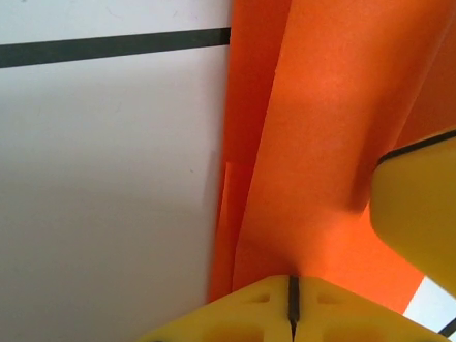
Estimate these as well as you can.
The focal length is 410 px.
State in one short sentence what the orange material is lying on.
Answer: The orange material is on a white surface with dark lines.
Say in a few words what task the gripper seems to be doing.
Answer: Handling or folding a flat sheet
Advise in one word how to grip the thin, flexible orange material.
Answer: Gently
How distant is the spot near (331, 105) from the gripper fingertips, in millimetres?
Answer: 45 millimetres, roughly.
